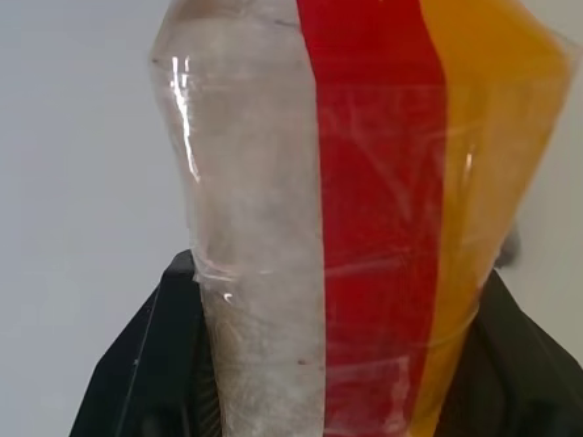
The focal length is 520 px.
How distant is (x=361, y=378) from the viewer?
2.65 inches

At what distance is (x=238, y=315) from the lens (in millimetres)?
67

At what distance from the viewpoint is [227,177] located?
6.0 cm

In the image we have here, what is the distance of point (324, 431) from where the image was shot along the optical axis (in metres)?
0.071

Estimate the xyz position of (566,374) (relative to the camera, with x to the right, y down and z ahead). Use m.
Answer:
(0.034, 0.019, 0.065)

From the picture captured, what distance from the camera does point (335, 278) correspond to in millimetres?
62

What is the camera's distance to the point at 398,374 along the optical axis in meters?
0.067

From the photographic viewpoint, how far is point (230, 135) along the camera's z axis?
0.193 feet

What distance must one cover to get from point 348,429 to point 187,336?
0.025 metres

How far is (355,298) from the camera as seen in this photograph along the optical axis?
0.062 meters

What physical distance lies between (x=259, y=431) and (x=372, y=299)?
0.091 feet

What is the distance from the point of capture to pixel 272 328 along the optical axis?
66mm

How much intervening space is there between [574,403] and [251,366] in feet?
0.131

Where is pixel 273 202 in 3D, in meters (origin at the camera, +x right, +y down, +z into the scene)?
(-0.002, -0.002, 0.060)

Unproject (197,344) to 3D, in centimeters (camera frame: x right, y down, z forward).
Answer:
(-1.2, 1.6, 6.6)

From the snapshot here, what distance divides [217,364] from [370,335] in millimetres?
22
